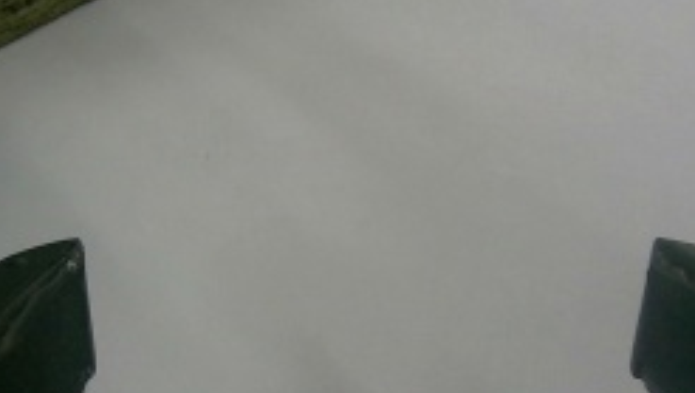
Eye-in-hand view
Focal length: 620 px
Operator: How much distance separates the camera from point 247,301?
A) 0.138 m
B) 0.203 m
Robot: B
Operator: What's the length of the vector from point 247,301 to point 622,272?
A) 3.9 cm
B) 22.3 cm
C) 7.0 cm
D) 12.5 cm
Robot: D
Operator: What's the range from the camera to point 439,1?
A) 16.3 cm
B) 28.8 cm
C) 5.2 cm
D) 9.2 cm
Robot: B
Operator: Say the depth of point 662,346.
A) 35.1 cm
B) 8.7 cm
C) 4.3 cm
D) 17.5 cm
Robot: B
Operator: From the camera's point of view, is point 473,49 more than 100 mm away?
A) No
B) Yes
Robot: B
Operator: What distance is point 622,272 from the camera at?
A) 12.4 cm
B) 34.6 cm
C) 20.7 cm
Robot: C
